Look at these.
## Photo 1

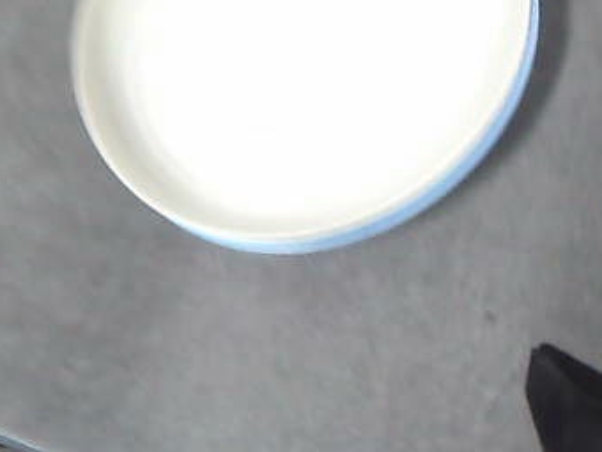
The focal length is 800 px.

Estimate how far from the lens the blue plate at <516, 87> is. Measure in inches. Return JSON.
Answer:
{"value_in": 12.4}
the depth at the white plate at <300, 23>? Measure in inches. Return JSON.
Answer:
{"value_in": 14.7}
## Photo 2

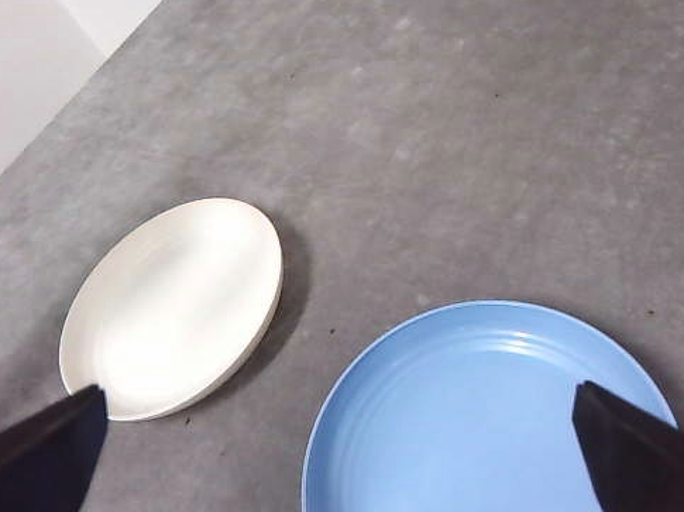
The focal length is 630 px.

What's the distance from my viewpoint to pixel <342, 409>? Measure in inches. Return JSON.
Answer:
{"value_in": 15.3}
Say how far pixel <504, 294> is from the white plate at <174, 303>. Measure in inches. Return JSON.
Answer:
{"value_in": 10.6}
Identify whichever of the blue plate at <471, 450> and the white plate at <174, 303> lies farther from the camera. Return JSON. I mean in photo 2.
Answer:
{"value": "white plate"}
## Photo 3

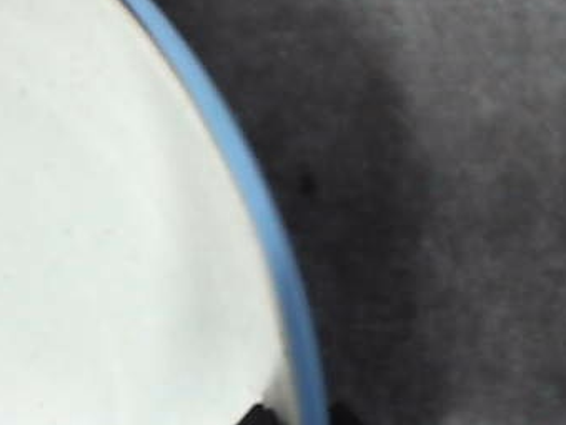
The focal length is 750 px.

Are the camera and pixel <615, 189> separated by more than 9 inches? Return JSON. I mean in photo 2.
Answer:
{"value": true}
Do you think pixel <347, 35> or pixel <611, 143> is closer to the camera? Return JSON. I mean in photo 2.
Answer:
{"value": "pixel <611, 143>"}
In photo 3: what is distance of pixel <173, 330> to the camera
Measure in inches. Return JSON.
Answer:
{"value_in": 5.5}
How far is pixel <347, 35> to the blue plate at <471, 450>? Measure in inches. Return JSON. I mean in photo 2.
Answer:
{"value_in": 18.0}
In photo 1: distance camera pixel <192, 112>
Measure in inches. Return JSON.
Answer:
{"value_in": 14.6}
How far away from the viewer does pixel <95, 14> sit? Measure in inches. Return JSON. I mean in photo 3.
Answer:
{"value_in": 5.1}
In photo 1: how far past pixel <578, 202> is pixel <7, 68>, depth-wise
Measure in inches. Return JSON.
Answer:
{"value_in": 4.1}
